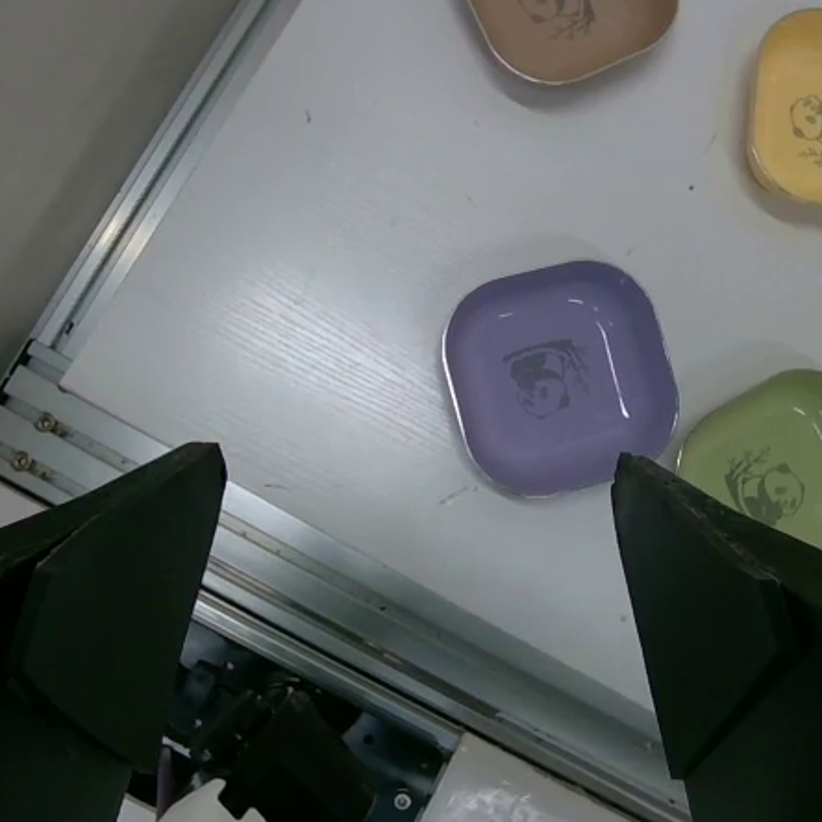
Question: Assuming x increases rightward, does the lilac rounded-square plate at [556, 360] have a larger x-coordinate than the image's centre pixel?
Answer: Yes

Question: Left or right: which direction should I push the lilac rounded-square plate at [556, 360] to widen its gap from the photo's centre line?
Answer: Right

